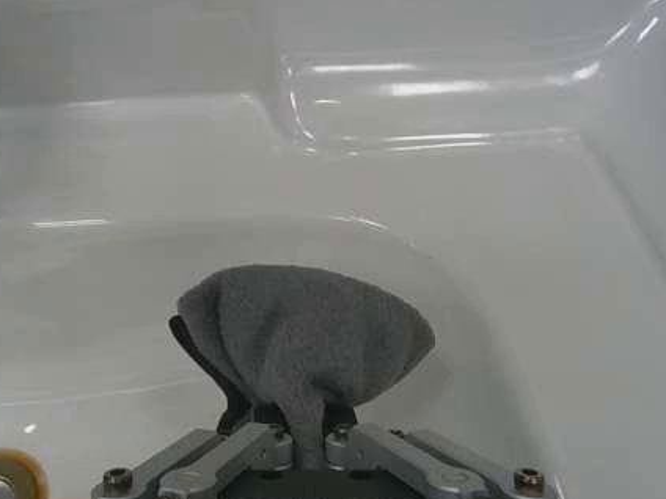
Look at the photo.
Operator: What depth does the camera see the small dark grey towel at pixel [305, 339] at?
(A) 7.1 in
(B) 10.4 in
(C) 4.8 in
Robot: A
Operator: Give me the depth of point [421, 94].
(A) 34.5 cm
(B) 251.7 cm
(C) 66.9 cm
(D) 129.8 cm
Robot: A
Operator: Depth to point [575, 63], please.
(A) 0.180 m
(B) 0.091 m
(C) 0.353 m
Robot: C
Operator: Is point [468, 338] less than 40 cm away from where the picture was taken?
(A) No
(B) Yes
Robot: B
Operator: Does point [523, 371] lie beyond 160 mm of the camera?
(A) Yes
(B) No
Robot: A
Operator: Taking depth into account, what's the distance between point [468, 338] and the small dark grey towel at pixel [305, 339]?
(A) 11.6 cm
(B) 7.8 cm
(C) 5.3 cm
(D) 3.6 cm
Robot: A
